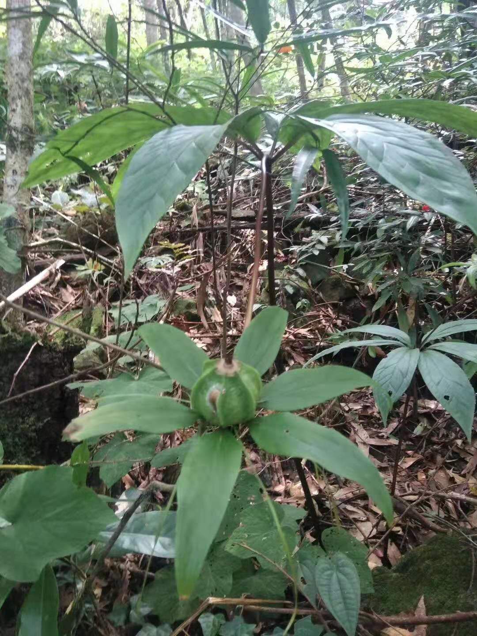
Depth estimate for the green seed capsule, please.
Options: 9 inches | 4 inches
9 inches
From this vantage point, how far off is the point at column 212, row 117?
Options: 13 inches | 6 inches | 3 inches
13 inches
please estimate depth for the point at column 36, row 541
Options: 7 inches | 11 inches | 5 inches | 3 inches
11 inches
